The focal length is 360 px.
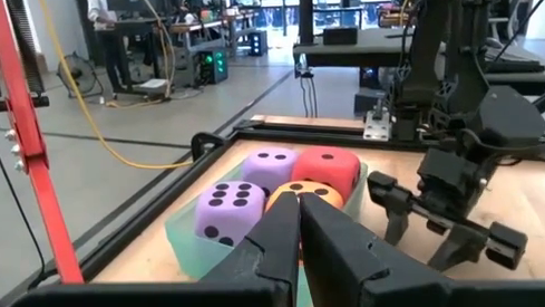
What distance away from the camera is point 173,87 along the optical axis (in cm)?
471.4

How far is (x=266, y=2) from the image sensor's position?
16.836 feet

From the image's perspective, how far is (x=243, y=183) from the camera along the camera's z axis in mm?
460

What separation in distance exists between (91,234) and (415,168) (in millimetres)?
1795

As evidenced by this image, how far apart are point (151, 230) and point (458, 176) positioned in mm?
398

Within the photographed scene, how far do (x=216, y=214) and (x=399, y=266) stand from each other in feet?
1.160

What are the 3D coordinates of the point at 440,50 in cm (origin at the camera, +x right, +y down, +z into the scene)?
(31.3, -19.1, 67.0)

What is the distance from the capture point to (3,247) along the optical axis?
70.57 inches

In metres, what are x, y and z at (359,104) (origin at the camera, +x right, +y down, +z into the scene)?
(0.826, -0.470, 3.453)

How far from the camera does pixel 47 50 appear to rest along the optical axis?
510.1 cm

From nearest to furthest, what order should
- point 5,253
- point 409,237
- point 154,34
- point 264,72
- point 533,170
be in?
point 409,237 → point 533,170 → point 5,253 → point 154,34 → point 264,72

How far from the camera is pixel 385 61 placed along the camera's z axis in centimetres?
111.1

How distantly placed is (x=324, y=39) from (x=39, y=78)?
1.053 metres

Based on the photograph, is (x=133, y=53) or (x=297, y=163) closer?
(x=297, y=163)

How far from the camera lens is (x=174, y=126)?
3.402 m

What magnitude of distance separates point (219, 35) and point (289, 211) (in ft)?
17.898

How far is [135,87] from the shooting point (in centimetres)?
434.6

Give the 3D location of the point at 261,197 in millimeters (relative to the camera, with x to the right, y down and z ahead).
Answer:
(-14, 52, 437)

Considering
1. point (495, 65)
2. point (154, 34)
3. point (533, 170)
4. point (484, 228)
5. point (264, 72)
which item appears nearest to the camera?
point (484, 228)

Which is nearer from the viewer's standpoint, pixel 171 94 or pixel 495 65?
pixel 495 65

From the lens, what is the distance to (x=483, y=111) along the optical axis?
0.393 meters

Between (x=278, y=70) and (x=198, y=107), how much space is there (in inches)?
61.54

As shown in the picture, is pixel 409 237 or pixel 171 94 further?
pixel 171 94
